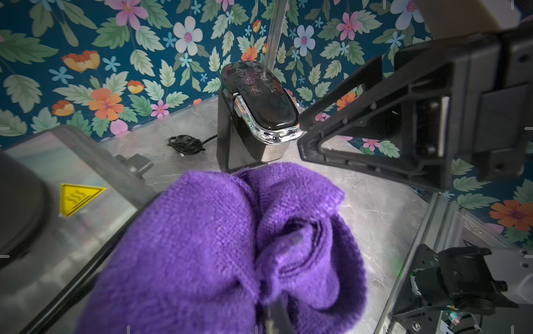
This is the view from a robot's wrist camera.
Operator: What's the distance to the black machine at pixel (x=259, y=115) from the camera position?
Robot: Approximately 29cm
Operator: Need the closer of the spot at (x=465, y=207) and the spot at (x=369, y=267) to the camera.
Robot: The spot at (x=369, y=267)
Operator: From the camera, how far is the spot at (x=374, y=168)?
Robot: Approximately 11cm
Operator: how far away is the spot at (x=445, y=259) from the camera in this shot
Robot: Approximately 34cm
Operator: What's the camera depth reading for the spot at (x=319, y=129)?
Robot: Approximately 12cm
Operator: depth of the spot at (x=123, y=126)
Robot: Approximately 53cm
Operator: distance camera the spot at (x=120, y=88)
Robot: Approximately 47cm
